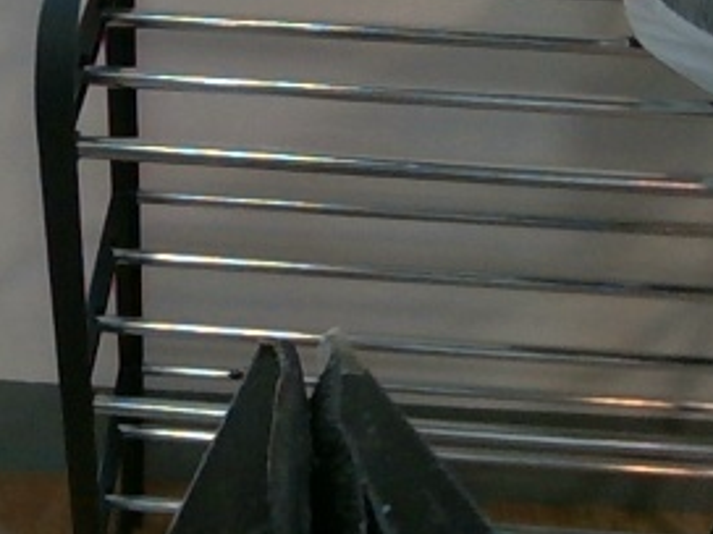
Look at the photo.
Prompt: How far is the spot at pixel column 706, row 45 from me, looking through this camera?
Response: 44.3 centimetres

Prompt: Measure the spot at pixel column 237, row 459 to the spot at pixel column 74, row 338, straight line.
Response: 41.6 centimetres

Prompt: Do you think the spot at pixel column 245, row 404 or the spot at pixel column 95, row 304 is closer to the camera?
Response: the spot at pixel column 245, row 404

